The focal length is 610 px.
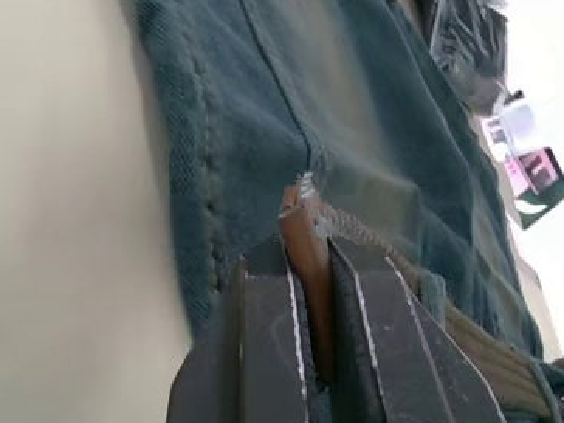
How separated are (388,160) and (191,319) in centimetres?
19.8

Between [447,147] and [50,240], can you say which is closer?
[50,240]

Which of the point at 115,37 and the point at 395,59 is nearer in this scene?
the point at 115,37

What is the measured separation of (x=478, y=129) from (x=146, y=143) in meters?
0.648

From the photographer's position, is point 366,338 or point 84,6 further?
point 84,6

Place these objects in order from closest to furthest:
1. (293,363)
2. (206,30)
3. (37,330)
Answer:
1. (293,363)
2. (37,330)
3. (206,30)

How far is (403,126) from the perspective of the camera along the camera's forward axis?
14.03 inches

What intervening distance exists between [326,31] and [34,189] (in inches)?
8.84

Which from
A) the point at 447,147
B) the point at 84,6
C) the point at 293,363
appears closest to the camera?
the point at 293,363

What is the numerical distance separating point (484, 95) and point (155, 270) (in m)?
0.624

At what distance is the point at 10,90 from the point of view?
0.123m

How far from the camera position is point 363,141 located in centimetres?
29.9

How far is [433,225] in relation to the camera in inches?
13.04

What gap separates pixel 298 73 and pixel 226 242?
120 mm

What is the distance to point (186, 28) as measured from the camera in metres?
0.181

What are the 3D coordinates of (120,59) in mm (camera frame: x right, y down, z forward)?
(-42, -40, 159)

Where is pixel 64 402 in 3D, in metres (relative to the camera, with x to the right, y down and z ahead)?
(-0.040, 0.035, 0.109)

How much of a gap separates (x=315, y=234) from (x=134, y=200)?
2.84 inches

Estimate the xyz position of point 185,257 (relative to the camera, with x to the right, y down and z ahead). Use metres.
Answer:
(-0.024, 0.012, 0.153)

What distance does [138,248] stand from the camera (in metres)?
0.141

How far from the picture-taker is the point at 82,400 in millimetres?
113

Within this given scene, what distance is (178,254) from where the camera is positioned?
15.2 cm

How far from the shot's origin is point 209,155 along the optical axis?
16.6cm
